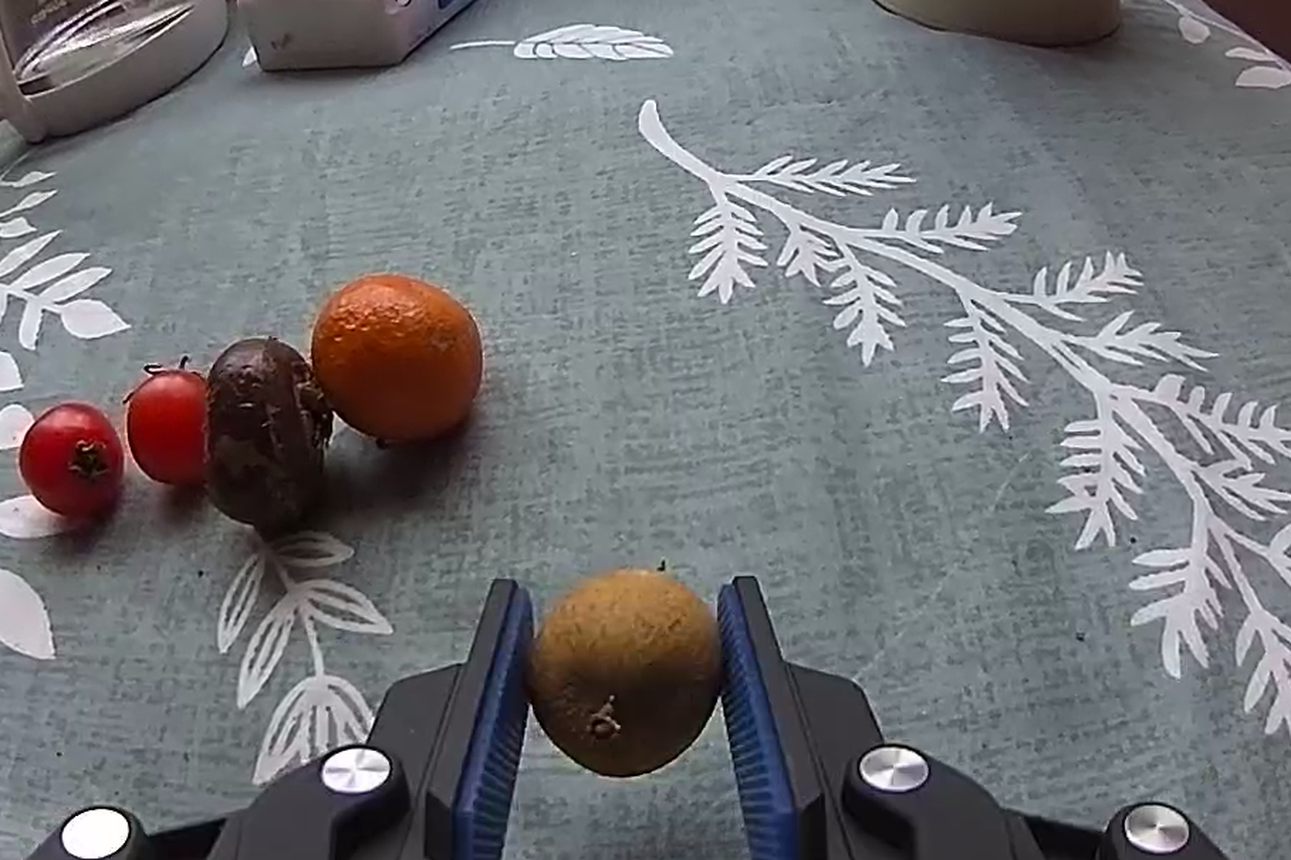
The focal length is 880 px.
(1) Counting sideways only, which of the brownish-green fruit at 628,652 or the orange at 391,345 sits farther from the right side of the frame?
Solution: the orange
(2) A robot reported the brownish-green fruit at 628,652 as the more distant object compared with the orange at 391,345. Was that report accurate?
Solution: no
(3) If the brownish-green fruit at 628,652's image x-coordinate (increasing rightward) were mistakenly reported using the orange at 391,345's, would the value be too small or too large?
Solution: too small
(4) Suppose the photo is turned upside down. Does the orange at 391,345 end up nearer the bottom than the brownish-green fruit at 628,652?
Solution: yes
